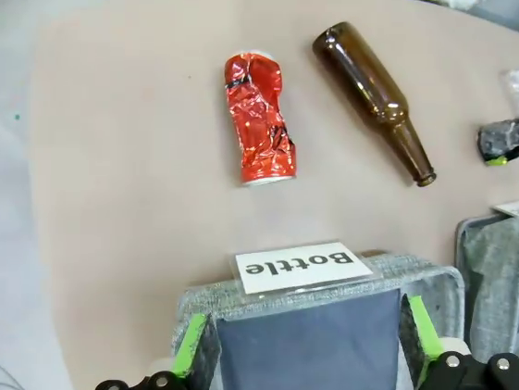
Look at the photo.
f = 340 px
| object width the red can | 43 mm. |
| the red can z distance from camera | 286 mm. |
